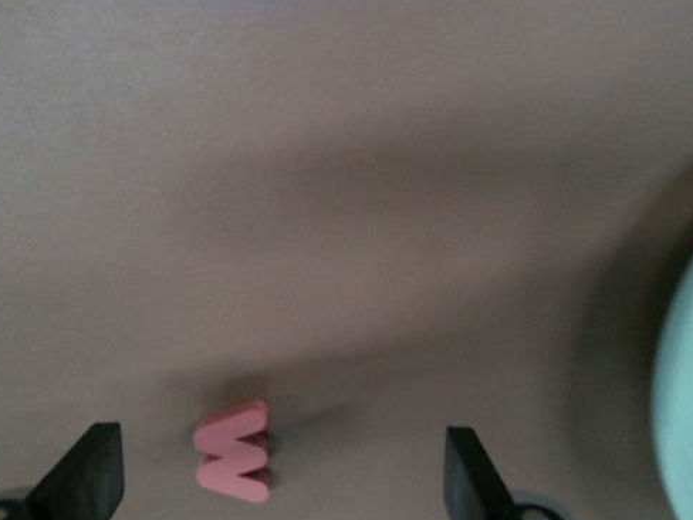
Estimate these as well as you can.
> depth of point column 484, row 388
Roughly 19.3 cm.
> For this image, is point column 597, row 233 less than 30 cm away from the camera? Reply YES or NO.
YES
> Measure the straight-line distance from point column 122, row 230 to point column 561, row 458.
About 17.1 cm, straight-line.
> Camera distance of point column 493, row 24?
Estimated at 16.3 cm.
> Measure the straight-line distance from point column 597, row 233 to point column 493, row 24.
I get 7.4 cm.
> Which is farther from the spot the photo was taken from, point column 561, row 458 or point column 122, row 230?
Point column 561, row 458 is deeper.
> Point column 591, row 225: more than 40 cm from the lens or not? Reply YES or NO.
NO
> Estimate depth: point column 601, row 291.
Close to 18.6 cm.
